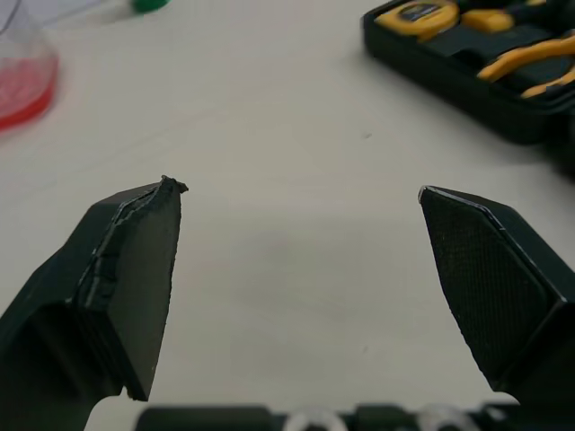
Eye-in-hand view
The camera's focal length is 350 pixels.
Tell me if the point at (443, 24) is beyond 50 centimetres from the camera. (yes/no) no
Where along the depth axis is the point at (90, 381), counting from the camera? 6.1 centimetres
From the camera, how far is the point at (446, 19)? 26.4 centimetres
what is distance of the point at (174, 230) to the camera 9.3 centimetres
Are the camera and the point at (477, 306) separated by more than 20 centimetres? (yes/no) no
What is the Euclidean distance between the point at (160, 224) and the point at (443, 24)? 27.6 centimetres
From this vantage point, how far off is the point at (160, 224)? 7.9 centimetres
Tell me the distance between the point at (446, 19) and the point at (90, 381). 31.1 centimetres
